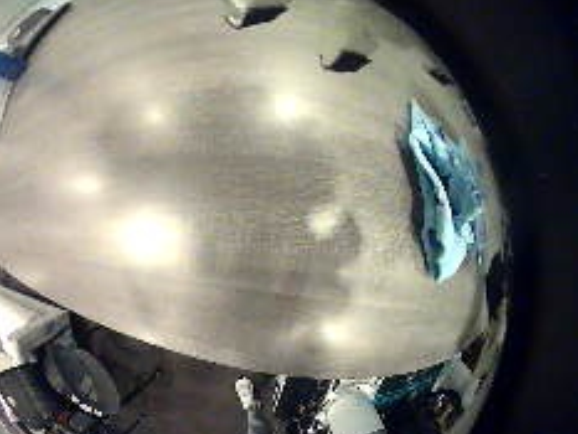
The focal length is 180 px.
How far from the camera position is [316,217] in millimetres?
201

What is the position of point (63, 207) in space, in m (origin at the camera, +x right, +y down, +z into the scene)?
(-0.284, -0.040, 0.126)

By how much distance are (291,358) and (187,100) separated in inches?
12.45

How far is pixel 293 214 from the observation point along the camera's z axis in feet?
0.642

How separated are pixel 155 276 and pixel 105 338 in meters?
1.377

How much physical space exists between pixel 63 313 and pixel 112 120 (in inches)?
53.81

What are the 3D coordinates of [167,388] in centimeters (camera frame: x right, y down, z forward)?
(-69.2, 120.8, 75.0)

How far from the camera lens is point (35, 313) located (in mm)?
262

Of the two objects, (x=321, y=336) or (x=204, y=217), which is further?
(x=321, y=336)

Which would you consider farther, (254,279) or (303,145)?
(303,145)

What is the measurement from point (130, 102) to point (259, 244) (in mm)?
234

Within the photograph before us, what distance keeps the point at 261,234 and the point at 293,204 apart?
43 millimetres

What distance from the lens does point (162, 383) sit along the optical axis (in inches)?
29.24

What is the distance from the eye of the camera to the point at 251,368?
0.177m

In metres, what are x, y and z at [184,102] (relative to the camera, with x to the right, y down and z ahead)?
(-0.096, -0.137, 0.180)

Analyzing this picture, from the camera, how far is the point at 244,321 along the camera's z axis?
177 millimetres

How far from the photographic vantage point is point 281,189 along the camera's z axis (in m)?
0.195

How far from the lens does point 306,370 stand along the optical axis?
0.632 ft

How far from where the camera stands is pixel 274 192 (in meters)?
0.193

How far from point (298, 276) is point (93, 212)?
255 mm
